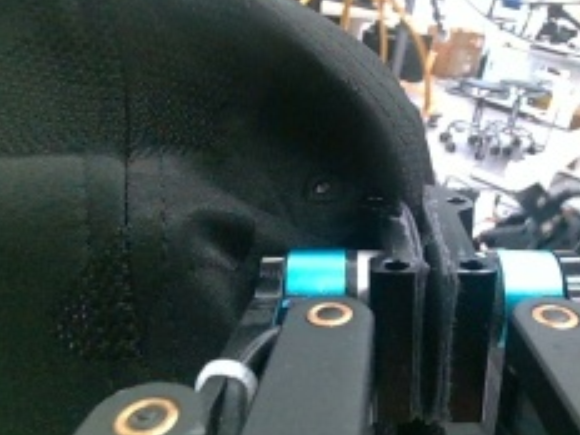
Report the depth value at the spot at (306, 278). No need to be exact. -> 9 centimeters
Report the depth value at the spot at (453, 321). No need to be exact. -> 9 centimeters
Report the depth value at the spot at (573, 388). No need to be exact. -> 6 centimeters
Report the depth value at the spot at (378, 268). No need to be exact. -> 9 centimeters
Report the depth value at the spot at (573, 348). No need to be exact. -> 6 centimeters
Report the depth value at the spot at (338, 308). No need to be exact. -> 8 centimeters
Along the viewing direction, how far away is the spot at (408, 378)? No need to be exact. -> 9 centimeters
